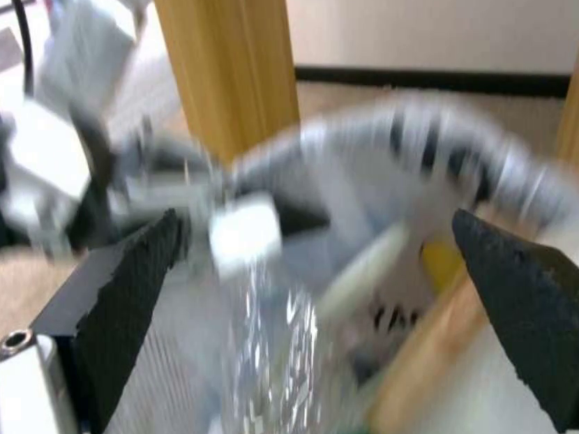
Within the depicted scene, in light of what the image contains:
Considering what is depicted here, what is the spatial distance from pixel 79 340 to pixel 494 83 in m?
1.149

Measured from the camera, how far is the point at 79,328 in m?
0.072

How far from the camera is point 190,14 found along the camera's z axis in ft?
2.156

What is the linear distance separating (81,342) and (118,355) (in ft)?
0.049

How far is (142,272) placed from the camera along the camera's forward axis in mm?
98

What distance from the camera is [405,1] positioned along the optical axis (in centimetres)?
100.6

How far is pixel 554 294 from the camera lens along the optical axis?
77 millimetres

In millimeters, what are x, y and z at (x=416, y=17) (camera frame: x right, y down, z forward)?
(381, -447, 1010)

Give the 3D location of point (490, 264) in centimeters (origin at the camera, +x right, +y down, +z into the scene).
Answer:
(6.0, 1.1, 10.0)

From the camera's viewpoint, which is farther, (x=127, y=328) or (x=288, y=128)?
(x=288, y=128)

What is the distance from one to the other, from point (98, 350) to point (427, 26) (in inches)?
44.42

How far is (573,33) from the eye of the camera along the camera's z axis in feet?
2.755

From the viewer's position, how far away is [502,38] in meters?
0.921

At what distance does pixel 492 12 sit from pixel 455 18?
9.2 centimetres

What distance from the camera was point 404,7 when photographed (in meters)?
1.016

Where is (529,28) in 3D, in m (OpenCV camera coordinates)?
(0.630, -0.371, 0.879)

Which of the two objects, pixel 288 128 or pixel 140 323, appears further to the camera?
pixel 288 128

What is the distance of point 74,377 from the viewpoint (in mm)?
70

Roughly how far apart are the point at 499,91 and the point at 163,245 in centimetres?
110.1

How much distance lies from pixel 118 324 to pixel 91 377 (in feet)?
0.045
